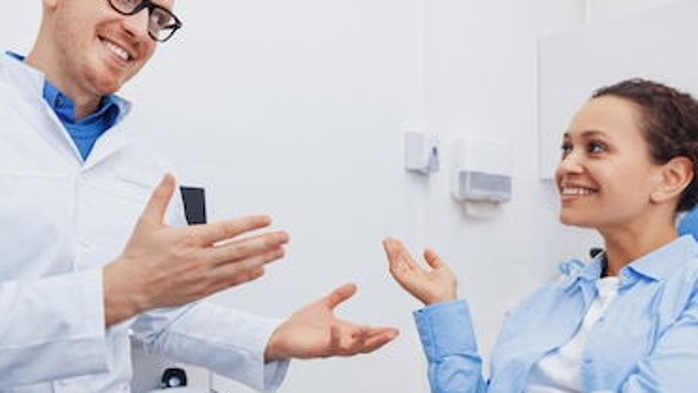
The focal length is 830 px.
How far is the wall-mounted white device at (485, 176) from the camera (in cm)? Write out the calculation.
Opposite edges: (481, 138), (481, 203)
True size ≈ 22.7 cm
Apparent size = 203 - 138 = 65 px
Depth = focal length × true size / apparent size = 830 × 22.7 / 65 = 289.9 cm
